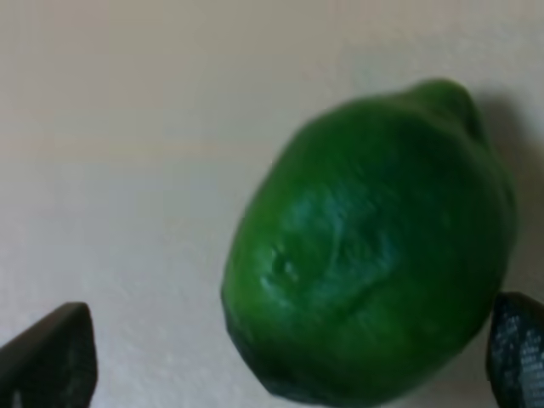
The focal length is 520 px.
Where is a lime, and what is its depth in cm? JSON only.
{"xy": [375, 254], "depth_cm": 10.4}
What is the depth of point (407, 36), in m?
0.15
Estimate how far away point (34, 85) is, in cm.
19.5
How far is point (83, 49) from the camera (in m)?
0.18
